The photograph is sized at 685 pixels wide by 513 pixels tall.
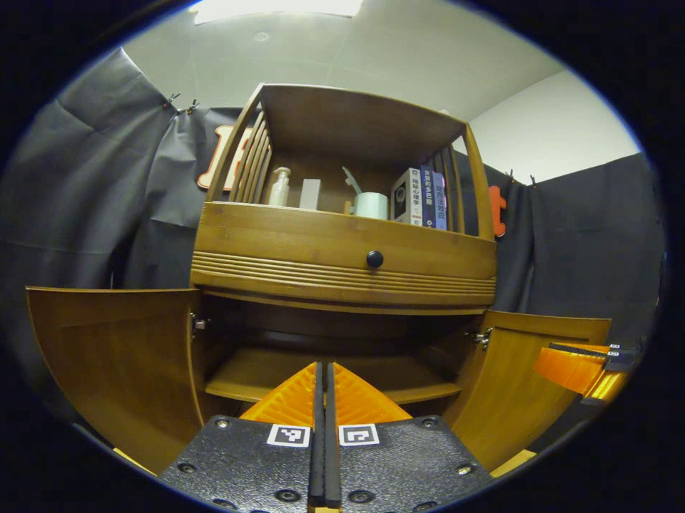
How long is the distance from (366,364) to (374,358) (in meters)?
0.053

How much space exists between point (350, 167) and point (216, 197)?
55.1cm

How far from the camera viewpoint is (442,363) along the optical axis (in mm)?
469

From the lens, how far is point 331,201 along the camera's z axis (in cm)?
74.1

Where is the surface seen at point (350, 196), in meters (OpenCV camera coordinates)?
(0.030, -0.234, 0.756)

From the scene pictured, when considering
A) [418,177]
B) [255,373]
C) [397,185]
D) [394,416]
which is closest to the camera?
[394,416]

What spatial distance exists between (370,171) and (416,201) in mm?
274

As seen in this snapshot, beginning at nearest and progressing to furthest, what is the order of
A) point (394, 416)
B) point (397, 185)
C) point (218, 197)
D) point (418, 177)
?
point (394, 416) → point (218, 197) → point (418, 177) → point (397, 185)

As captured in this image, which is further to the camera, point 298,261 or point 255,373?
point 255,373

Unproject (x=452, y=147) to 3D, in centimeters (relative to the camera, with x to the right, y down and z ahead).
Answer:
(35.9, -39.3, 59.4)

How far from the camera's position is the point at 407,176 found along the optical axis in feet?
2.114

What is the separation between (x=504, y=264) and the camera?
834 millimetres

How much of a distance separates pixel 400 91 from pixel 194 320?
1807 mm

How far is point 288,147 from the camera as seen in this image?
2.397ft

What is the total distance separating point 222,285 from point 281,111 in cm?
58.8

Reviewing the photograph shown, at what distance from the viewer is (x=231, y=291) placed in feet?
1.002

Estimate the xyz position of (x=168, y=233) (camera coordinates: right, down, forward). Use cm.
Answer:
(-56.8, -8.9, 58.6)

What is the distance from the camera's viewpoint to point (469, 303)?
0.348 metres

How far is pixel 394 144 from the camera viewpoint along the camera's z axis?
0.662 metres

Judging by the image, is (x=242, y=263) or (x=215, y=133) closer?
(x=242, y=263)

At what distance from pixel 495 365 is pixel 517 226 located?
2.975 feet

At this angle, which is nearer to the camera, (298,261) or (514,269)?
(298,261)

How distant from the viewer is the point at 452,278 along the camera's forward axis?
351mm
